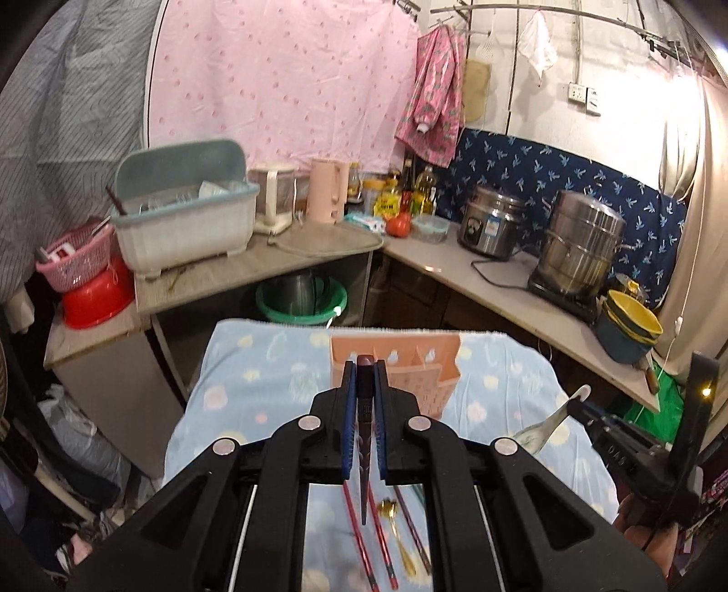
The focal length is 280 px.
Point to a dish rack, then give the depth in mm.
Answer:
(182, 219), 538 mm

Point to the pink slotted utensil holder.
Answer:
(410, 360)

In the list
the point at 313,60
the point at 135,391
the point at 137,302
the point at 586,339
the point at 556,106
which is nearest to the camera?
the point at 137,302

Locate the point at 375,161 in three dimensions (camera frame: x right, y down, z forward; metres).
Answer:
(0.053, -0.663, 1.272)

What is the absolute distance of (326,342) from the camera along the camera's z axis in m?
0.550

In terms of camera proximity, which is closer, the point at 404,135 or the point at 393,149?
the point at 404,135

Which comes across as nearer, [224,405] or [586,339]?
[224,405]

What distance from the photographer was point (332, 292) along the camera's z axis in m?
1.095

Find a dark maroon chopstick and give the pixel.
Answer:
[365,410]

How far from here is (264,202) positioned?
0.824 meters

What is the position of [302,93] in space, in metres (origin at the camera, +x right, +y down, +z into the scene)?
(-0.229, -0.743, 0.813)

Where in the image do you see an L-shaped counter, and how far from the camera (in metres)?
(501, 292), 0.806 metres

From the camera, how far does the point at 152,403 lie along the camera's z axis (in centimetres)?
60.1

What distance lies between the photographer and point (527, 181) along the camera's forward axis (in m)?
1.023

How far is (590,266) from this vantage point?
0.664 m

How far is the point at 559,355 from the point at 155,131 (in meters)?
1.410

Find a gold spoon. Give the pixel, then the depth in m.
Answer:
(387,507), 0.286 m

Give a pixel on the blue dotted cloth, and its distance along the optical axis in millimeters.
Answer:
(255, 387), 429 millimeters

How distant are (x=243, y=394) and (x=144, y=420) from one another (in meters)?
0.539

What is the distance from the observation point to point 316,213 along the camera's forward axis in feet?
3.341

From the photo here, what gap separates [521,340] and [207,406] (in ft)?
2.663

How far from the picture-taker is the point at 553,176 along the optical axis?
920 mm

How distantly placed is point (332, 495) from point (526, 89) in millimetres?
1635
